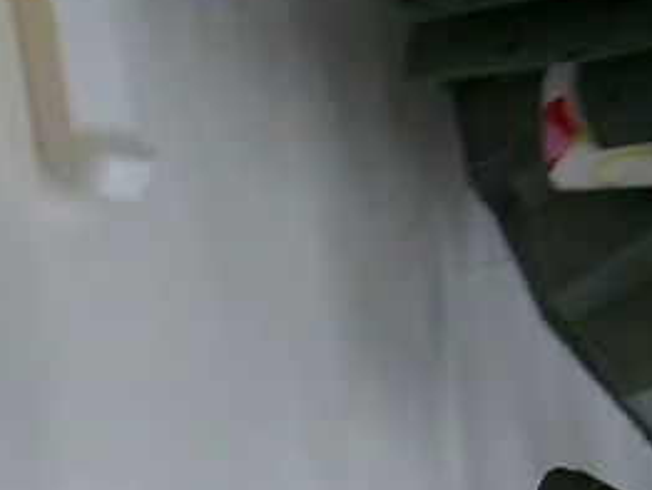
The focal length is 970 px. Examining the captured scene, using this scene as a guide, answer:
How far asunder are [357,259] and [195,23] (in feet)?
0.451

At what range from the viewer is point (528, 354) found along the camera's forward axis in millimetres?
612

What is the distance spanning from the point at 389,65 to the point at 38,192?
0.877 feet

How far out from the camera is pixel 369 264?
49.0 cm

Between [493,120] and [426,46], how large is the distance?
0.532ft

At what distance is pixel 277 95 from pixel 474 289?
183mm

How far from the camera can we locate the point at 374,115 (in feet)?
1.728

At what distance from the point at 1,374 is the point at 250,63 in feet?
0.665

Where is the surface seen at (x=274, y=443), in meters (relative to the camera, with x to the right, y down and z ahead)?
(-0.022, 0.084, 0.401)

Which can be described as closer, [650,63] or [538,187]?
[650,63]

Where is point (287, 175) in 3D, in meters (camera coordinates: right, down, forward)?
(-0.018, -0.031, 0.452)

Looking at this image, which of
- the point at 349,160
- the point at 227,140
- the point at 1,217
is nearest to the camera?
the point at 1,217

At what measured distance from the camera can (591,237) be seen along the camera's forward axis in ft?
1.433

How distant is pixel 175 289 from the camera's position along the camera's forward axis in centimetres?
37.6

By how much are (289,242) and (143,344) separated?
10.8cm

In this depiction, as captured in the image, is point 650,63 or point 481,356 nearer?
point 650,63

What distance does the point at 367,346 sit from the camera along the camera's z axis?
472 mm

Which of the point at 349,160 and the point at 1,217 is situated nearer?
the point at 1,217

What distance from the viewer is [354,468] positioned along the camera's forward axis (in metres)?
0.442

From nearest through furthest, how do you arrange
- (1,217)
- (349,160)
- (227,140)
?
(1,217), (227,140), (349,160)

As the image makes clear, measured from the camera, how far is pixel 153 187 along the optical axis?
1.244 feet

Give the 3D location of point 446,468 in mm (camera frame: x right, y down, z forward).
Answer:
(63, 118, 507)

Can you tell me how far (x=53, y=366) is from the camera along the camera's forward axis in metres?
0.321
